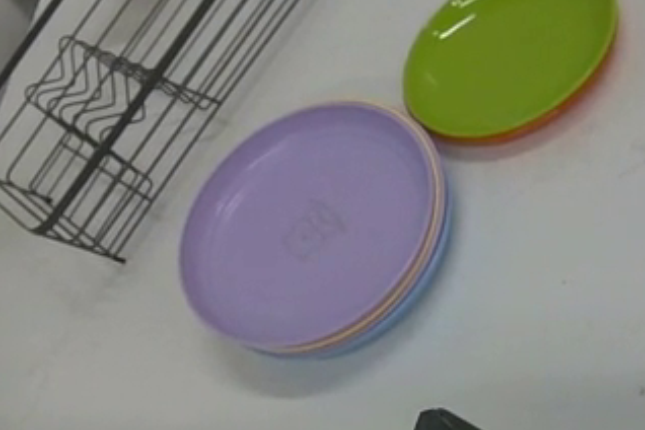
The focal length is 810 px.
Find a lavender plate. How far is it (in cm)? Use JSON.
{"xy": [311, 222], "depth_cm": 60.5}
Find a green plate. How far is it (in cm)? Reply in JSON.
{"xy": [522, 39], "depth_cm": 56.6}
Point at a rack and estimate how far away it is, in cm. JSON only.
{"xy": [130, 61], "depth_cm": 87.6}
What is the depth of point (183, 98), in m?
0.794
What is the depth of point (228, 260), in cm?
63.2
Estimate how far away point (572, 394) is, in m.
0.456
